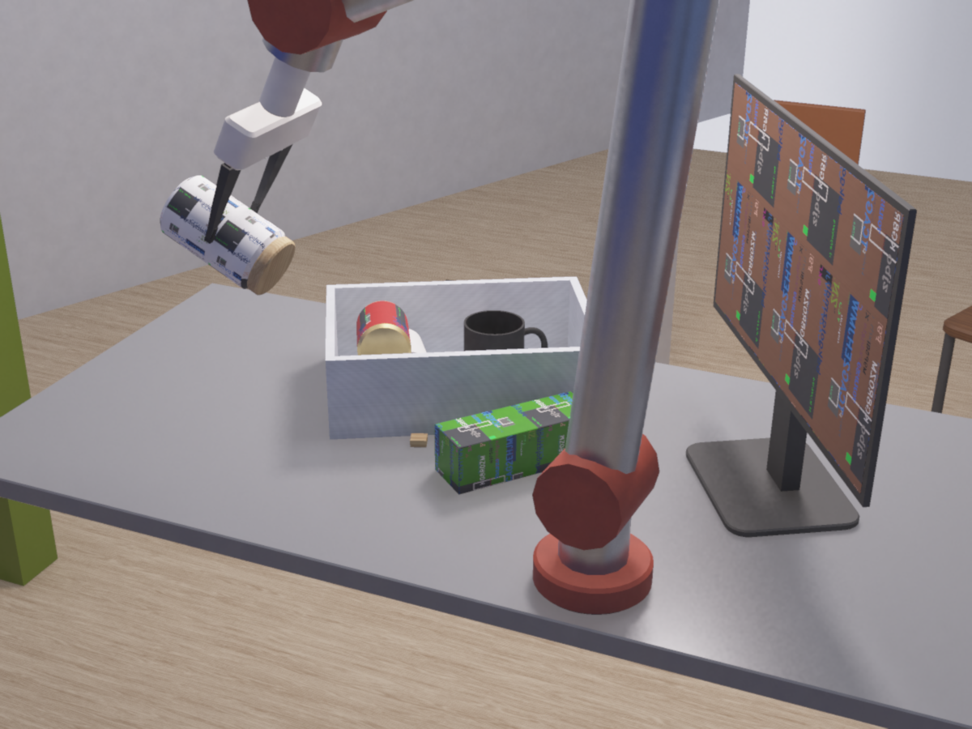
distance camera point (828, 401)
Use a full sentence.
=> The z-distance from the camera to point (828, 401) is 1.45 m.
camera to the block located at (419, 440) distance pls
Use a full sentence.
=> Along the camera's viewing axis, the block located at (419, 440) is 1.76 m out.
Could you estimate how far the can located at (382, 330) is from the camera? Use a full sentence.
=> The can located at (382, 330) lies at roughly 1.76 m from the camera.
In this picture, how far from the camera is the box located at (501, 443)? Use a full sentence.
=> The camera sees the box located at (501, 443) at a depth of 1.65 m.
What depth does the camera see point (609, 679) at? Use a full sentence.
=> The range from the camera to point (609, 679) is 2.77 m.
